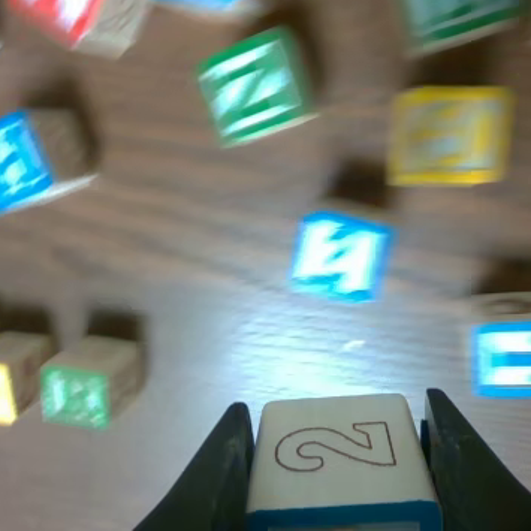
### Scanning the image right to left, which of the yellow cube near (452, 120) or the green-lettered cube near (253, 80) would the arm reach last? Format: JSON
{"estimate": "the green-lettered cube"}

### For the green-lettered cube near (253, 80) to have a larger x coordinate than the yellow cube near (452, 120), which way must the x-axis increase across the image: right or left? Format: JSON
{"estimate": "left"}

